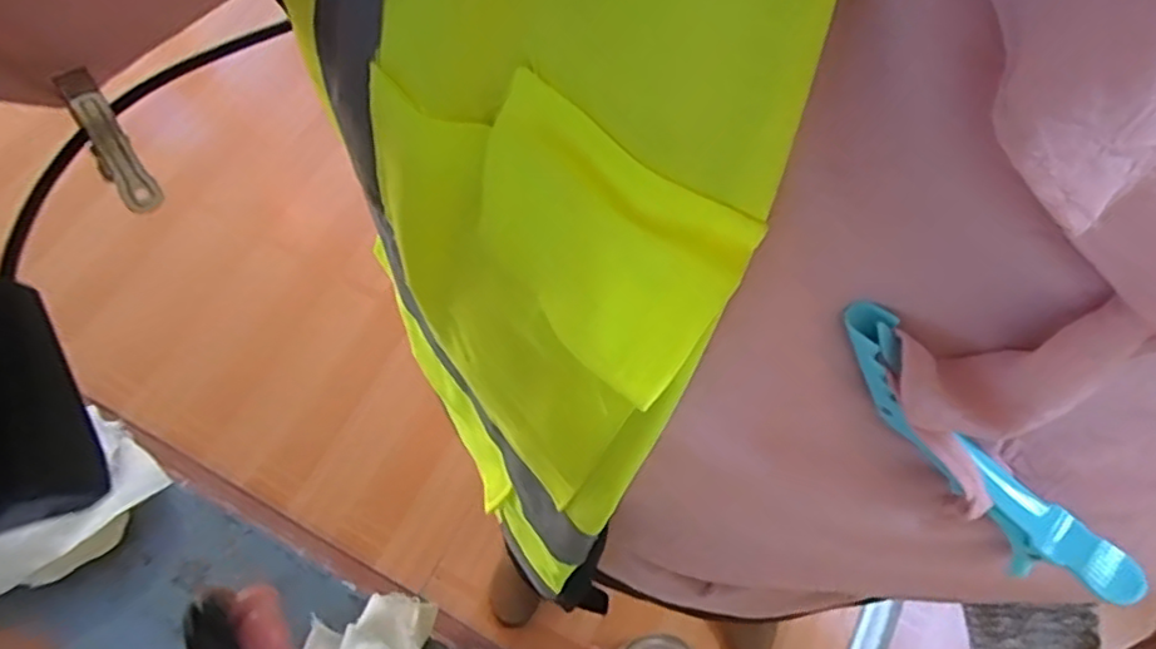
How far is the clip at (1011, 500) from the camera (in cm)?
20.5
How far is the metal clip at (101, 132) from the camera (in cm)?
25.8
